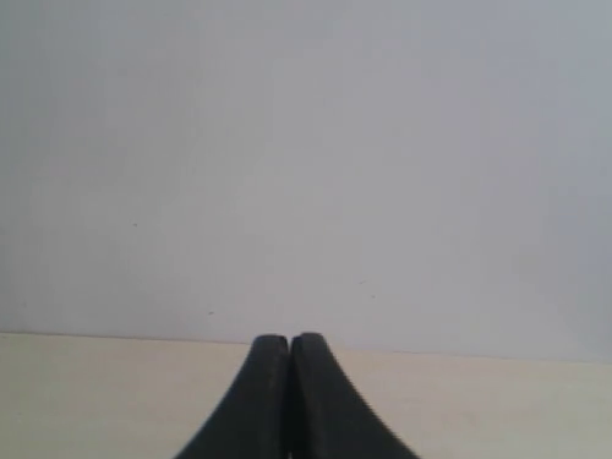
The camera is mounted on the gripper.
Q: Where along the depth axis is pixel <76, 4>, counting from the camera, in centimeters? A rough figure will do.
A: roughly 67 centimeters
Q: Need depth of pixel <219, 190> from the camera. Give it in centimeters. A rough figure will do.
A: roughly 75 centimeters
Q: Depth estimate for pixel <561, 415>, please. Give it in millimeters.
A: roughly 716 millimeters
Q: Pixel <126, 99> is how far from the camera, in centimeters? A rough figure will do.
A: roughly 71 centimeters
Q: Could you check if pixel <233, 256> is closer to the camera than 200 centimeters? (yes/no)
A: yes
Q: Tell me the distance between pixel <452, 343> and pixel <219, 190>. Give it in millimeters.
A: roughly 372 millimeters
